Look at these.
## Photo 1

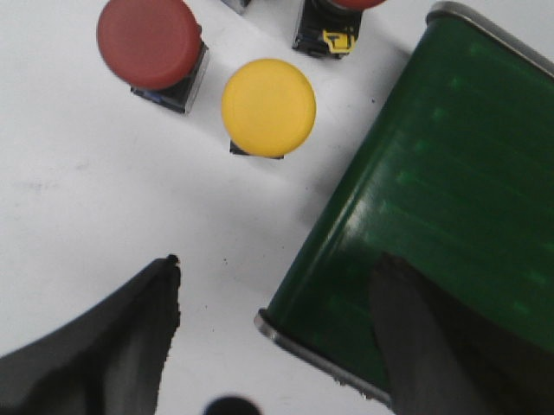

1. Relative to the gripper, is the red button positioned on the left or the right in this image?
Left
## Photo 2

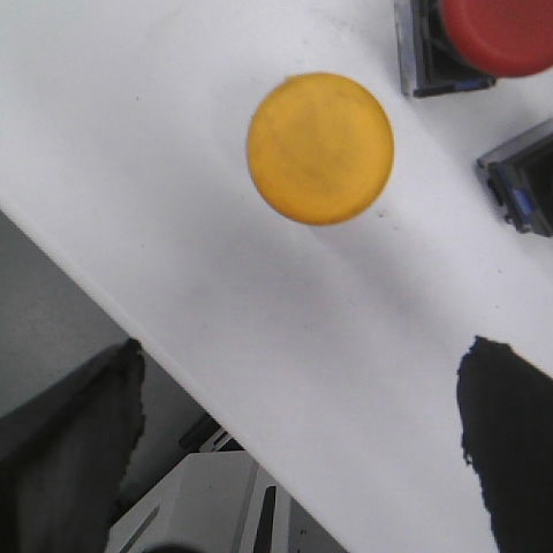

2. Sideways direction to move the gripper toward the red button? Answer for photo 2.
Right
